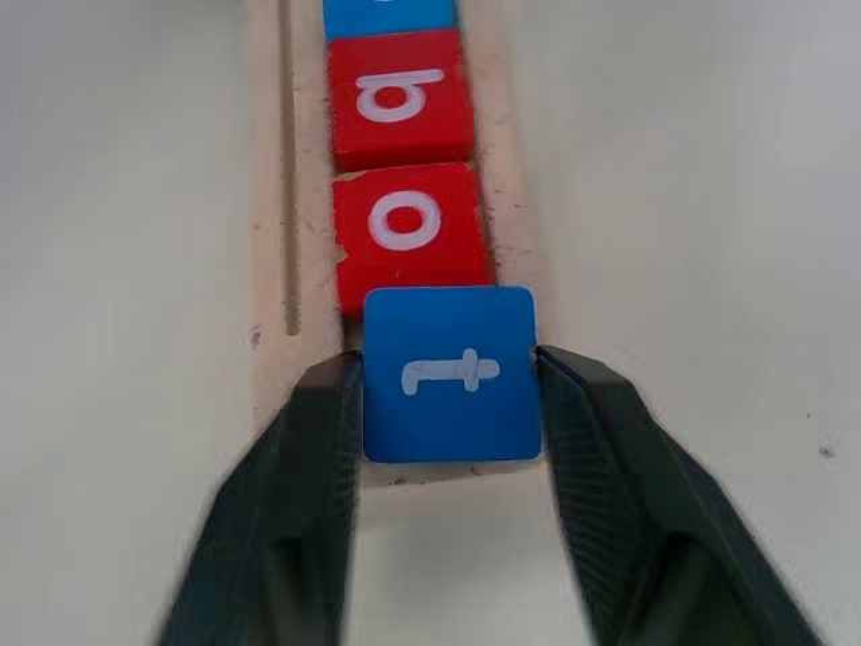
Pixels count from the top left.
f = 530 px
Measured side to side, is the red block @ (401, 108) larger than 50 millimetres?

no

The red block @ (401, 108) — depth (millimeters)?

around 114 millimetres

